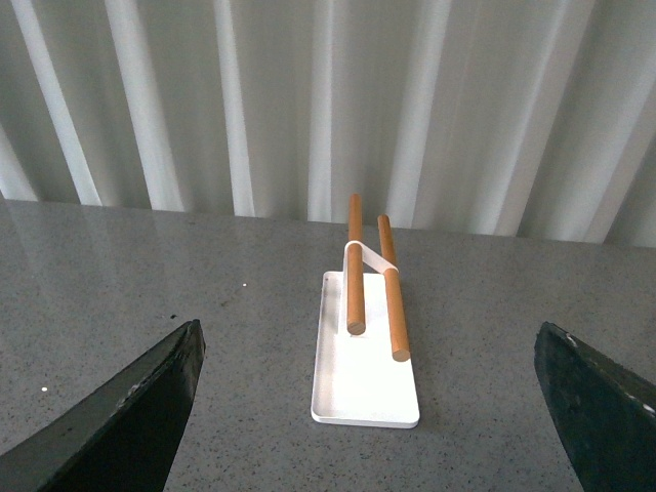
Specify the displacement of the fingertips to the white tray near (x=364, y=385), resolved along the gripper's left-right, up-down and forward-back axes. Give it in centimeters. Right: 2.9 centimetres, then down: 26.3 centimetres, then forward: 22.1 centimetres
